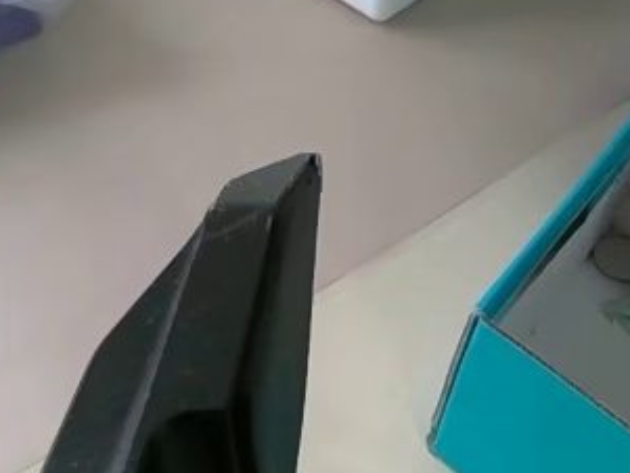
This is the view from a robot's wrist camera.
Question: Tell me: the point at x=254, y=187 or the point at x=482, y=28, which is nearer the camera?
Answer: point at x=254, y=187

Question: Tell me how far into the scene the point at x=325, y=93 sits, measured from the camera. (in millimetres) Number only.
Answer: 372

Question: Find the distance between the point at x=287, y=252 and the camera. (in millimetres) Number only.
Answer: 79

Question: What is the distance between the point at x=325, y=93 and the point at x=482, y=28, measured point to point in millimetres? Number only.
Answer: 88

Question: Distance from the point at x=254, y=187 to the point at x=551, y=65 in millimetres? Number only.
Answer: 321

